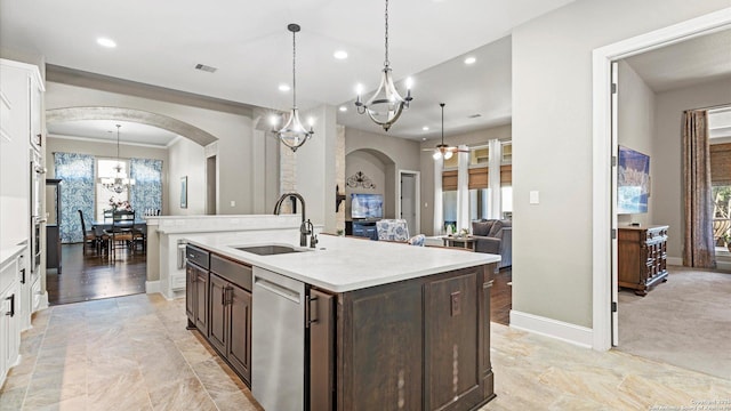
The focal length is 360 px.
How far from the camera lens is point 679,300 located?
4.12 meters

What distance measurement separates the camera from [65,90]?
4953 mm

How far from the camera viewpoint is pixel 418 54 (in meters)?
4.02

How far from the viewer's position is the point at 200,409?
79.5 inches

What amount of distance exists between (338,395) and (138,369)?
6.19ft

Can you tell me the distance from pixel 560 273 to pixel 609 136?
116cm

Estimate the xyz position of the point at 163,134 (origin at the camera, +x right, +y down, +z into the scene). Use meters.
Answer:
(-5.55, -1.96, 9.85)

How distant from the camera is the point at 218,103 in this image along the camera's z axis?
652cm

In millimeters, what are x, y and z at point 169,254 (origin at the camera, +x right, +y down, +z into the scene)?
(-2453, 608, 4484)

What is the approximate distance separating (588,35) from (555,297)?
84.0 inches

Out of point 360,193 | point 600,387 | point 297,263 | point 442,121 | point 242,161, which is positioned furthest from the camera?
point 360,193

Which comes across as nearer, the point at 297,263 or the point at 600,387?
the point at 297,263

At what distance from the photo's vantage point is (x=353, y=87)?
5.11 metres

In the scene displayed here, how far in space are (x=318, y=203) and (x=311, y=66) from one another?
2329mm

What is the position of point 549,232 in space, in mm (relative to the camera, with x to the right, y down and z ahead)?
(1582, 230, 3072)

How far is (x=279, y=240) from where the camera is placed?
2947mm

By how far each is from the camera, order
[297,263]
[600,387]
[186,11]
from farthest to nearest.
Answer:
[186,11]
[600,387]
[297,263]

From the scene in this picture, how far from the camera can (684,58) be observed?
4.94 m

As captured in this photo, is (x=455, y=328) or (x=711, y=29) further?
(x=711, y=29)

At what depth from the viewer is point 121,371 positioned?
2.48 meters

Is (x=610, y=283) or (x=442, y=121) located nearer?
(x=610, y=283)

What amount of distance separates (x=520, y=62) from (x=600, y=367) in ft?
8.42

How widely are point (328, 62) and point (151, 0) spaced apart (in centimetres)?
184
